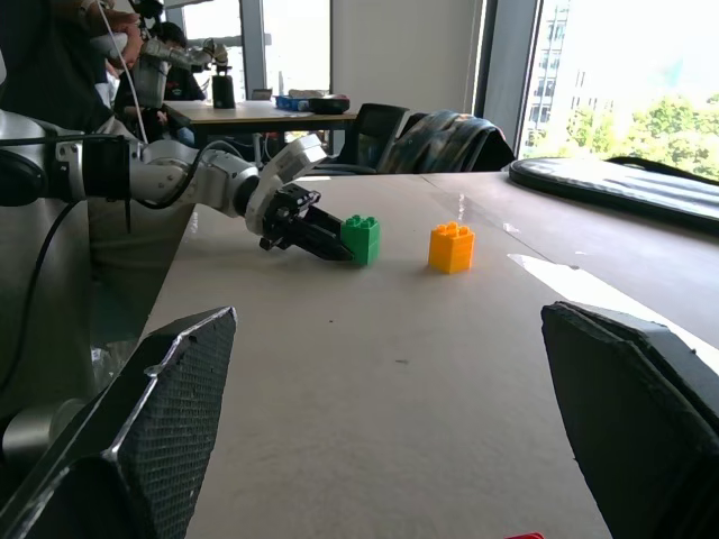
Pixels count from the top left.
Weighing pixel (229,180) against pixel (391,471) for camera distance, the nearer is pixel (391,471).
Looking at pixel (566,229) and pixel (494,286), the one further back is pixel (566,229).
Pixel (302,312) is at a depth of 35.2cm.
Between pixel (637,308) and pixel (521,225), the one that lies farther from the camera is pixel (521,225).
